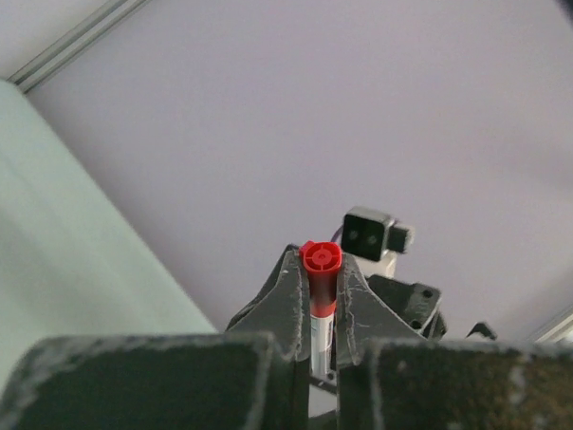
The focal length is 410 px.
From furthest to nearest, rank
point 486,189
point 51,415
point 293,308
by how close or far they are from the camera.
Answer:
point 486,189 > point 293,308 > point 51,415

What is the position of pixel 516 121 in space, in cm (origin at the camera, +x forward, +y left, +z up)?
(76.0, -45.6, 18.5)

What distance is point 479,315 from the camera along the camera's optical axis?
2.617 feet

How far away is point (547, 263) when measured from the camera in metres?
0.78

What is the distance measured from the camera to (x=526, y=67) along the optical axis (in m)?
0.75

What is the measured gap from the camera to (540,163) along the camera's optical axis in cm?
76.3

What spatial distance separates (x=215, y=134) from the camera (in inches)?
31.74

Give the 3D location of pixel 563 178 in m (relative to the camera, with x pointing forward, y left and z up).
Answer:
(0.761, -0.559, 0.073)

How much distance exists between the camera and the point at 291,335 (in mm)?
78

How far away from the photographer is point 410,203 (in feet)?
2.59

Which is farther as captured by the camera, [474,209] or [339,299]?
[474,209]

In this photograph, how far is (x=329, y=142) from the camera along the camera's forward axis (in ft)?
2.60

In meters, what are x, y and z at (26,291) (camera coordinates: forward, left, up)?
(0.473, 0.280, -0.083)

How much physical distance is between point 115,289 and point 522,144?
0.77 metres

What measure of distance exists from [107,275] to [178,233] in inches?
8.45

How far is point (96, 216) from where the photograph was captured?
71.0cm

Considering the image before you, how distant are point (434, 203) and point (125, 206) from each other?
1.981 ft

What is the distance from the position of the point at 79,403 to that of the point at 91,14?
89.6cm

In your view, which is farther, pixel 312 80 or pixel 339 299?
pixel 312 80

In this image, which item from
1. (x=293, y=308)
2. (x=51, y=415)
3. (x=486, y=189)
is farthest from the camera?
(x=486, y=189)

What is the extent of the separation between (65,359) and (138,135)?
83.8cm

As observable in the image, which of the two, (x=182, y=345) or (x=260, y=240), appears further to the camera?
(x=260, y=240)

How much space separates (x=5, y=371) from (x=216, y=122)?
1.747 feet
